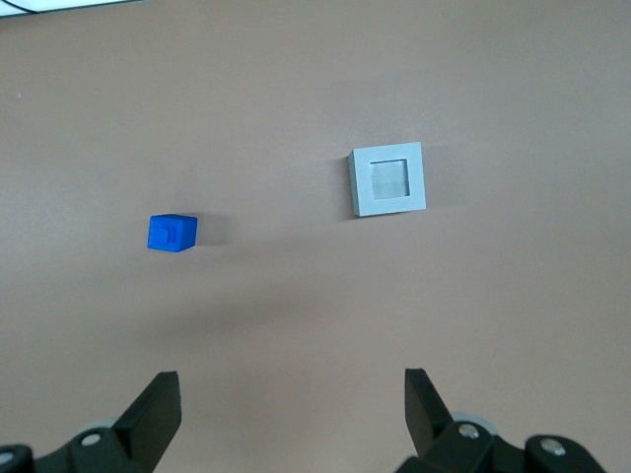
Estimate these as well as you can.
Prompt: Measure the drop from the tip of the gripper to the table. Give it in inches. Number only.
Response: 17.4

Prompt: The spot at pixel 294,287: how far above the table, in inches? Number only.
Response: 0.0

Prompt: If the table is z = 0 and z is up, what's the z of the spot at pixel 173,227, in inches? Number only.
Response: 2.7

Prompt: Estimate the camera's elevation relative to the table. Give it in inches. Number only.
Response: 23.2

